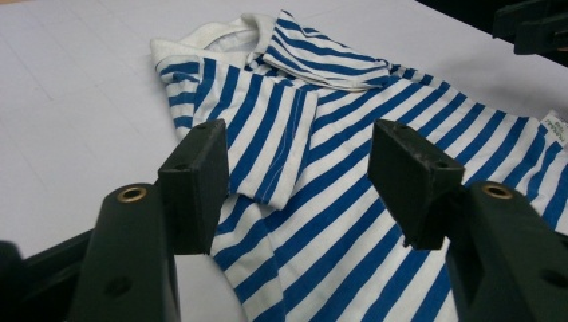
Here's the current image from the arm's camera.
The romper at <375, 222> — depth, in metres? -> 0.172 metres.
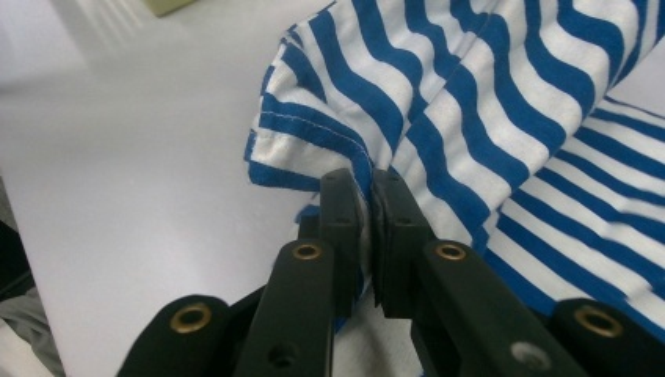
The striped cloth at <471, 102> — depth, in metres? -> 0.139 metres.
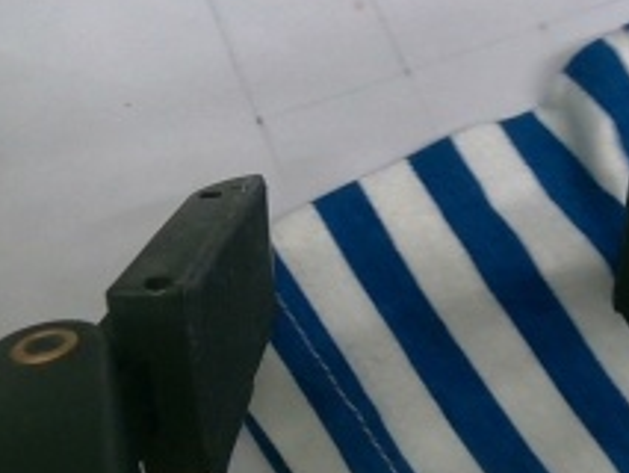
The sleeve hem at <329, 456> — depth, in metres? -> 0.109 metres.
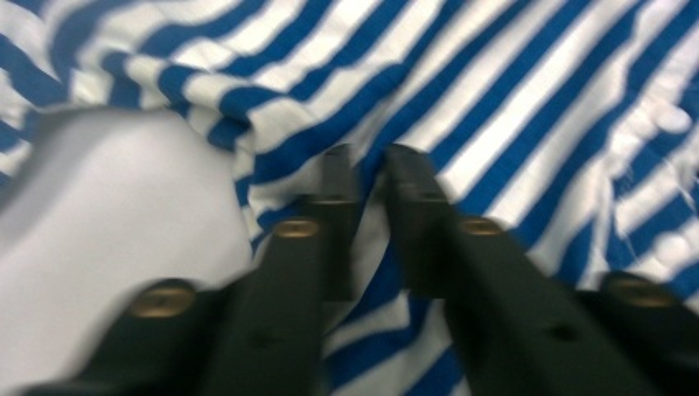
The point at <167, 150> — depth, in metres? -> 0.117 metres.
